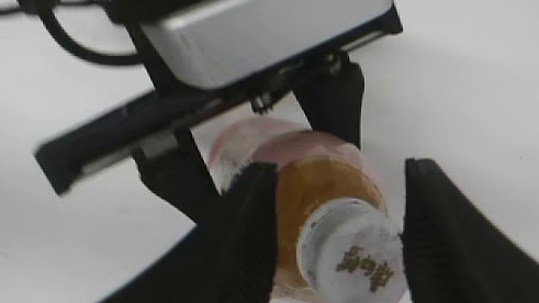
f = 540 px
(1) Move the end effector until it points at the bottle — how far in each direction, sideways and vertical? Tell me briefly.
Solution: You'd go 0.001 m left and 0.024 m down.
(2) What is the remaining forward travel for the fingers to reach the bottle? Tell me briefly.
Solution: 0.013 m from the fingertips.
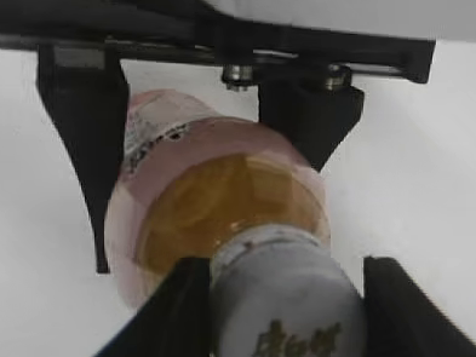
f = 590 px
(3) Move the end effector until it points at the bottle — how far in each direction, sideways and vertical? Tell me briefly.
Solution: You'd go 0.018 m left and 0.013 m up.
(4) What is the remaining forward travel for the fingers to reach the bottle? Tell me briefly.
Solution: 0.028 m from the fingertips.
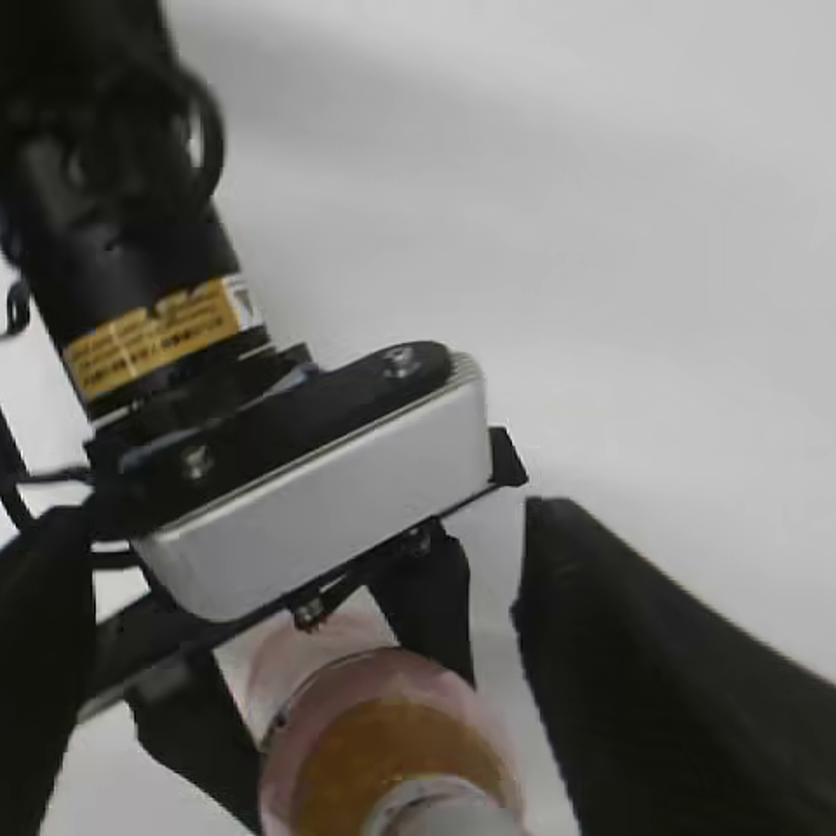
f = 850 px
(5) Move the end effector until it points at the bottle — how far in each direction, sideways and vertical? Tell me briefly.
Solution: You'd go 0.014 m right and 0.070 m down.
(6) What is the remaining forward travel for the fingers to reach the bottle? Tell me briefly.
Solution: 0.034 m from the fingertips.
